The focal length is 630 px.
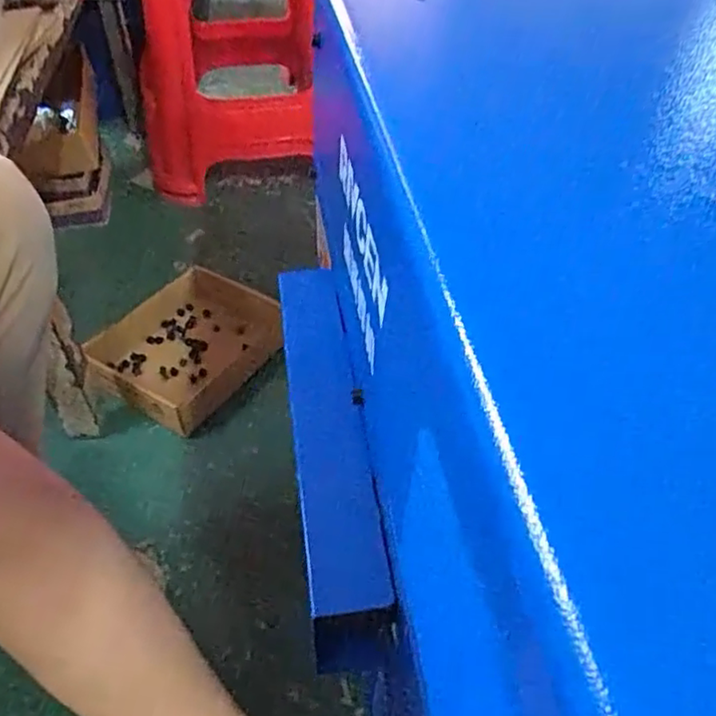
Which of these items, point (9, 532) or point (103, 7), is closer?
point (9, 532)

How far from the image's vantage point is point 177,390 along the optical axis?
0.807 metres

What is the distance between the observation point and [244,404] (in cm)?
78.9

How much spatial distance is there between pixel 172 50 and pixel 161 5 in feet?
0.222

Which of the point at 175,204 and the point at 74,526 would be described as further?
the point at 175,204

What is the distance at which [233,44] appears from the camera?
131.0cm

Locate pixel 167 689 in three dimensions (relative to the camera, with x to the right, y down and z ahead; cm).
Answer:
(-10.0, 17.4, 33.2)

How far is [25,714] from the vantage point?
0.543 m

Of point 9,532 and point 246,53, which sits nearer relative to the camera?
point 9,532

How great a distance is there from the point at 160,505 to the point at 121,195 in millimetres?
611

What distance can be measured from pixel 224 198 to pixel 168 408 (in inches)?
21.02

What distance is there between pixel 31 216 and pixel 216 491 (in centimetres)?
40.7

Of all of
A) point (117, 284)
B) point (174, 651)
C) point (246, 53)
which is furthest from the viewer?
point (246, 53)

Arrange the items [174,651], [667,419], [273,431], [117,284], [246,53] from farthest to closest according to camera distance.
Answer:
1. [246,53]
2. [117,284]
3. [667,419]
4. [273,431]
5. [174,651]

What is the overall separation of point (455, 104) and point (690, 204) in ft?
0.979

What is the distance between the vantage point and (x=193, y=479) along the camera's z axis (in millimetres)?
724

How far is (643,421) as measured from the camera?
2.793 feet

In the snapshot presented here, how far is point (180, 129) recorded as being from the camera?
1141 millimetres

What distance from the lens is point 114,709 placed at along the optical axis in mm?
326

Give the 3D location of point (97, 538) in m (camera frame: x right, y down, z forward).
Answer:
(-0.130, 0.091, 0.316)

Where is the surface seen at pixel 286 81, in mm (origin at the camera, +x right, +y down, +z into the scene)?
(-157, -605, 1382)

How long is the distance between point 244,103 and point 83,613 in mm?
912

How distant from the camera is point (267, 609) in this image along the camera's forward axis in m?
0.623
